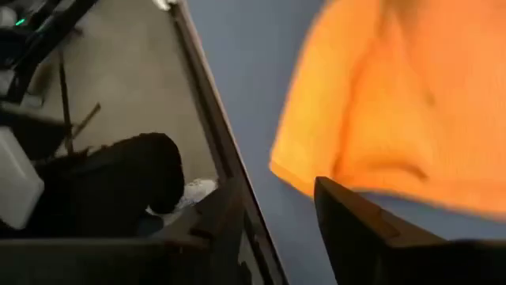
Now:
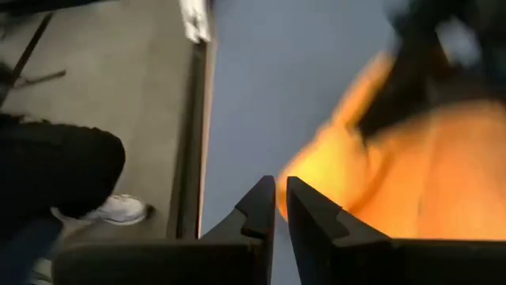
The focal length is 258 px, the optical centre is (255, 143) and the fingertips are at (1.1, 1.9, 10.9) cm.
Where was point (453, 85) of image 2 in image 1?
out of view
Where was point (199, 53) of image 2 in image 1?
[175, 18]
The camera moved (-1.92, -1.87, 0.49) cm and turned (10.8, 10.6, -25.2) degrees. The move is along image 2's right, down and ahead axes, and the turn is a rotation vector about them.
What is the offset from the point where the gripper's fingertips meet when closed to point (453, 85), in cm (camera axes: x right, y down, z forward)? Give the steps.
Same point in image 1: out of view, so can't triangulate
Depth ~ 13.9 cm
Right of the camera ~ 10.8 cm
Down from the camera ~ -3.2 cm
From the fingertips = (right, down, depth) - fingertips = (10.8, -3.2, 13.9) - (1.1, 1.9, 10.9) = (9.7, -5.1, 3.0) cm
Between the fingers? no
